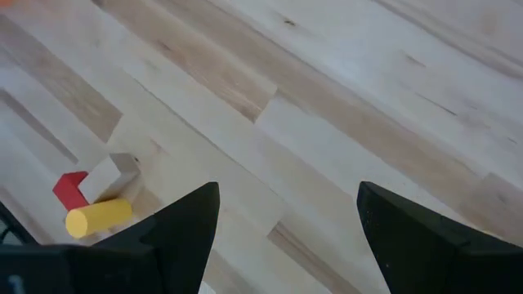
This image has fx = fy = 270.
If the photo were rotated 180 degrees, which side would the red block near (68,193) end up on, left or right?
right
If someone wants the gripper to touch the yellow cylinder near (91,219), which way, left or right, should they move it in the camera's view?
left
